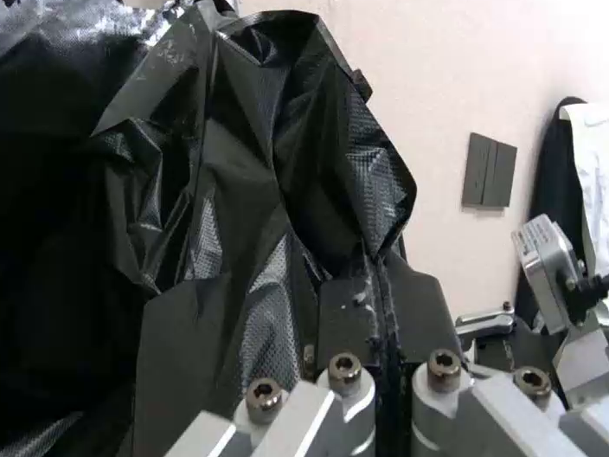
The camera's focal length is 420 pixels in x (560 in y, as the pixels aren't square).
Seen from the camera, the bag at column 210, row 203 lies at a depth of 17.9 cm.
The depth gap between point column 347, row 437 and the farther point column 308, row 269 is 5.7 cm.
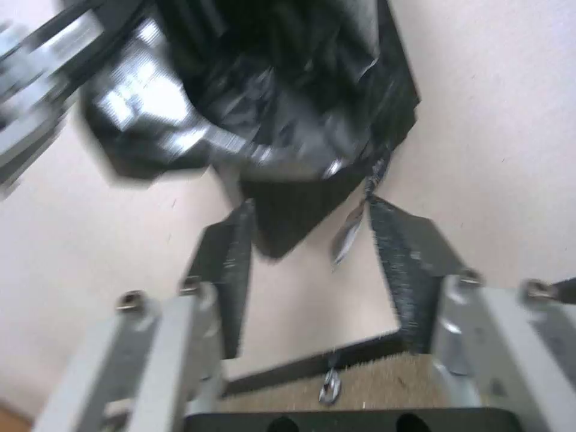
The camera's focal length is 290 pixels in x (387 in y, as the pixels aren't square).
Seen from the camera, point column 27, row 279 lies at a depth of 52.0 cm.
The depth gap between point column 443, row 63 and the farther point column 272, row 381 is 31.0 cm.
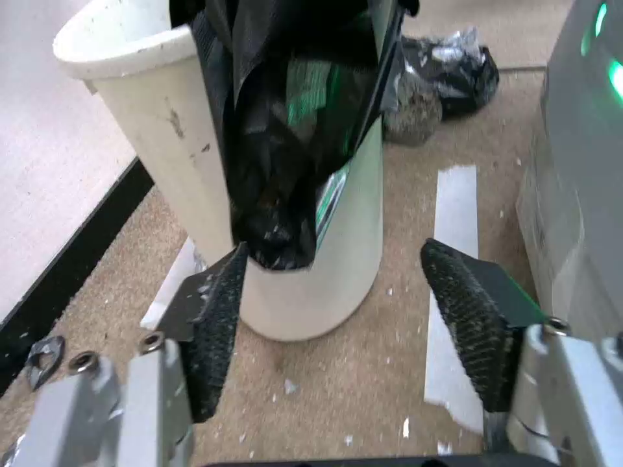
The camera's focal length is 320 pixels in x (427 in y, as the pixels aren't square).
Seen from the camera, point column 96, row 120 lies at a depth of 52.2 cm.
